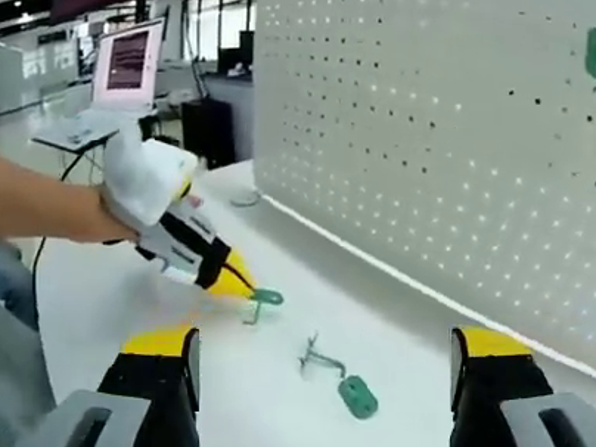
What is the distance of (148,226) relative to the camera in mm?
247

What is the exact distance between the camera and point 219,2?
4.586 meters

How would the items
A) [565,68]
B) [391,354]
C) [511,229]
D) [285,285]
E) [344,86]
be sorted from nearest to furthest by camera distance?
[565,68], [511,229], [391,354], [344,86], [285,285]

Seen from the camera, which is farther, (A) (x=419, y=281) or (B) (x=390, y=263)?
(B) (x=390, y=263)

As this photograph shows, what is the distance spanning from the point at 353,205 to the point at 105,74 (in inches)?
32.76

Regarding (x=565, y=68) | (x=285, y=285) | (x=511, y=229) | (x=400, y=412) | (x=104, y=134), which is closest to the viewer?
(x=565, y=68)

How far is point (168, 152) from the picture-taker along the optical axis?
24.4 cm

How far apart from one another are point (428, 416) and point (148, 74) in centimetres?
84.8

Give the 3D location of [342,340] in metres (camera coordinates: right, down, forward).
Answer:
(0.045, 0.124, 0.311)

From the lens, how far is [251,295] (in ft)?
1.094

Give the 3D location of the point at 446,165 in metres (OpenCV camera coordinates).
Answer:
(0.151, -0.057, 0.289)

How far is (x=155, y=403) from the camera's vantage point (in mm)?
65

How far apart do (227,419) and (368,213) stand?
0.959 ft

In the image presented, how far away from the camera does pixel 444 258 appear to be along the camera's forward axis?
0.330 m

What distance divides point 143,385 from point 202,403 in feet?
0.695

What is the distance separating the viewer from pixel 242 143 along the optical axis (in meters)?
2.511

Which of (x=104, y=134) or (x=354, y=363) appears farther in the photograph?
(x=104, y=134)

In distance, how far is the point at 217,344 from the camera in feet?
0.983

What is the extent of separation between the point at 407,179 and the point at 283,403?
0.266 m

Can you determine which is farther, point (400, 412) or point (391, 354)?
point (391, 354)

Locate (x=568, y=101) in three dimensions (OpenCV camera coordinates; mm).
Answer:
(225, -95, 171)

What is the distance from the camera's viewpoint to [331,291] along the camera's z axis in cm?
37.3

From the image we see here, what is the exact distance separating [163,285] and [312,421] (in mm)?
242
